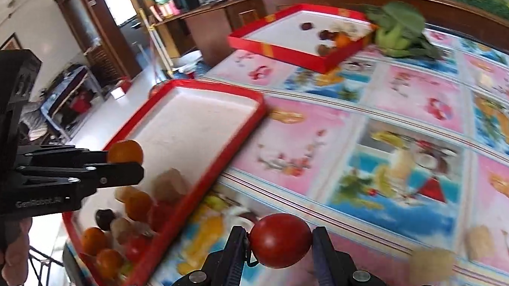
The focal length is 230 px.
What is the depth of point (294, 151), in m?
0.253
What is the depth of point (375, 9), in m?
0.298
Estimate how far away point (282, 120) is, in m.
0.287
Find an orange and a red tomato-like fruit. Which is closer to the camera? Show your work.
Orange: at (127, 151), depth ≈ 16.1 cm
Red tomato-like fruit: at (280, 239), depth ≈ 10.8 cm
Comparison: 10.8 < 16.1
Closer: red tomato-like fruit
